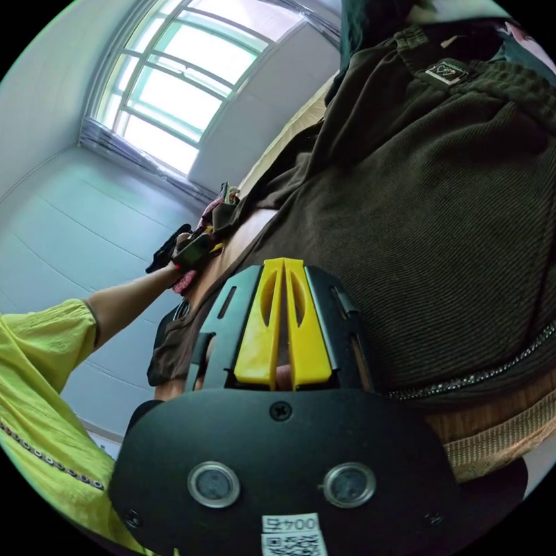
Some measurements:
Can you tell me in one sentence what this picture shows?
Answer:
A black gripper with yellow jaws is close to a dark ribbed garment, while an arm in a bright yellow-green sleeve reaches in from the left near a window.
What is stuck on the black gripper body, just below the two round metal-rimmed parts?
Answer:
A white label with a QR code
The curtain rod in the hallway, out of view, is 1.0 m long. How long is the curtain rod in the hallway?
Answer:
1.0 m
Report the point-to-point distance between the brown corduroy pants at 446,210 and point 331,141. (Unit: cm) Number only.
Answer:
20
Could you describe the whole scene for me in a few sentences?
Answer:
This is a round fisheye view of a room with pale walls and a bright, paned window at the upper left. A dark, ribbed garment with an elastic waistband fills much of the right side, and a black gripper with yellow jaws sits at the bottom. On the left, a person in a bright yellow-green top reaches toward the middle with something in their hand.
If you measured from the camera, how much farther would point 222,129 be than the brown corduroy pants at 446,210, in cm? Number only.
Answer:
157
